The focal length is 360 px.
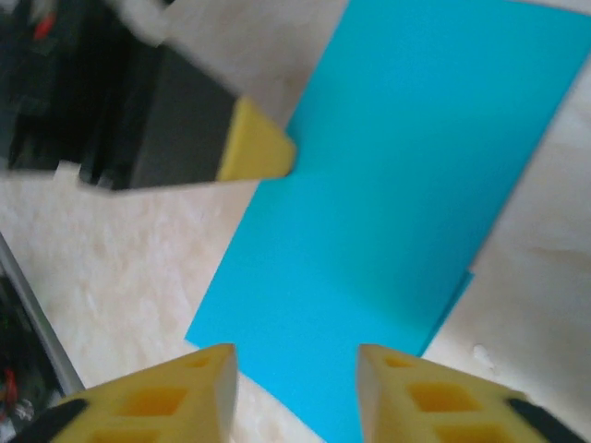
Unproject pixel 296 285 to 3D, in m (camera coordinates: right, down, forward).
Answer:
(0.001, 0.030, 0.179)

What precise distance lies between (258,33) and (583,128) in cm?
19.2

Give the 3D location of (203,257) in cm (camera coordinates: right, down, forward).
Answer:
(-5.9, 2.1, 23.4)

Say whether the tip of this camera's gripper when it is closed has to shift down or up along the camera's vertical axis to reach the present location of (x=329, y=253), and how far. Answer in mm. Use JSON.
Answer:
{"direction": "up", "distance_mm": 22}

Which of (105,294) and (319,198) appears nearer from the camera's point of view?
(319,198)

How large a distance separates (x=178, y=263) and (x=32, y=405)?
21.9 centimetres

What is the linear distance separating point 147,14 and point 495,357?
37.8cm

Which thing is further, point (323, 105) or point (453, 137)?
point (323, 105)

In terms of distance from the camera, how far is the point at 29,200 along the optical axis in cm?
42.5

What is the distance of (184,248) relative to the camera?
0.810 ft

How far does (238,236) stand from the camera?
0.668ft

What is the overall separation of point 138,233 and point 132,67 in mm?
170

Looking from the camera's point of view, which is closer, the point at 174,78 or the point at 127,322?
the point at 174,78

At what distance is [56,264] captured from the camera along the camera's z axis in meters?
0.36

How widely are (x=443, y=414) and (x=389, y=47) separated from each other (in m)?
0.16

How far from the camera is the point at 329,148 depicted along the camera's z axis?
18.0 cm

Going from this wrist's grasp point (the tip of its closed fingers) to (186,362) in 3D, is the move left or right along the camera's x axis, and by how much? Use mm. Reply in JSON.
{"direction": "left", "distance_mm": 25}

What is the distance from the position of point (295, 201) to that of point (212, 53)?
0.15 m

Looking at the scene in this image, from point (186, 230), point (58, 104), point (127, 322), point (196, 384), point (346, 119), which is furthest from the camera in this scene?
point (127, 322)

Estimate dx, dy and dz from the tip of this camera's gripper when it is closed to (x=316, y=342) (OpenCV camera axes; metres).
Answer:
(0.009, 0.019, 0.076)

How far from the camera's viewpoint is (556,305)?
12.6 centimetres

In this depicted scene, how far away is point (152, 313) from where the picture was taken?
0.838 ft

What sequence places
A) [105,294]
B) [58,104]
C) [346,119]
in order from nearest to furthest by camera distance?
1. [58,104]
2. [346,119]
3. [105,294]

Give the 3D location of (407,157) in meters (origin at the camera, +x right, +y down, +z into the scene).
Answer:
(0.049, -0.030, 0.158)

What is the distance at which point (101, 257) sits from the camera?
1.013 feet

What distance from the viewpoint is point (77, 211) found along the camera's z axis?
0.35 m

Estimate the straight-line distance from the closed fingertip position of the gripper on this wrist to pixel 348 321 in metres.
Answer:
0.07
